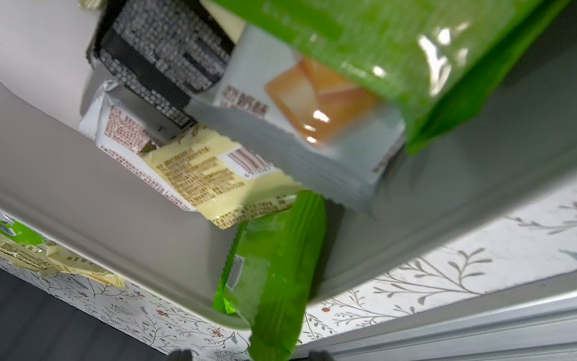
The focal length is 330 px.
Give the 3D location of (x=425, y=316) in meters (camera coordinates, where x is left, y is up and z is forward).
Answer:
(-0.087, -0.082, 0.222)

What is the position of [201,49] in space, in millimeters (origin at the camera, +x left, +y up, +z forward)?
(28, 38, 99)

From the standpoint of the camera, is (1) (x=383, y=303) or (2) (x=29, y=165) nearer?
(2) (x=29, y=165)

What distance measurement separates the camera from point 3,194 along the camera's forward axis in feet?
0.460

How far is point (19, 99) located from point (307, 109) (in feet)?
0.614

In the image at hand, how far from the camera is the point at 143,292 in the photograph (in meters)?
0.367

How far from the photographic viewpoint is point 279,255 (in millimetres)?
108

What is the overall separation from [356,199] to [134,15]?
8.1 cm

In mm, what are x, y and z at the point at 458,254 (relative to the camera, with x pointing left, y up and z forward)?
(-80, -33, 167)

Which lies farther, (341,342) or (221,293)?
(341,342)

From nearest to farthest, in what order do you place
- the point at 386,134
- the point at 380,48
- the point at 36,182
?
the point at 380,48
the point at 386,134
the point at 36,182

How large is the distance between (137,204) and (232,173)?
85mm

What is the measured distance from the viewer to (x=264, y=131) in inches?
3.05

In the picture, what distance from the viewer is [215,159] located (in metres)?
0.111

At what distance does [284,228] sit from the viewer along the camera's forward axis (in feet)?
0.365

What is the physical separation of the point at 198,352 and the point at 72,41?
47.7 centimetres

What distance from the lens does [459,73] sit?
0.190 feet

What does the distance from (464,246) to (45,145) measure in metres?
0.218

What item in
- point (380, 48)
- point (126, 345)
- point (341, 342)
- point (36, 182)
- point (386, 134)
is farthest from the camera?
point (126, 345)

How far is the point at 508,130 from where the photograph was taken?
0.064m

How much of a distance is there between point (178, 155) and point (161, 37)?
0.125 ft

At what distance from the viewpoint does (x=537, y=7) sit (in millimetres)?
54

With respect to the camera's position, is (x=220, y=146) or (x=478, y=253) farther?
(x=478, y=253)
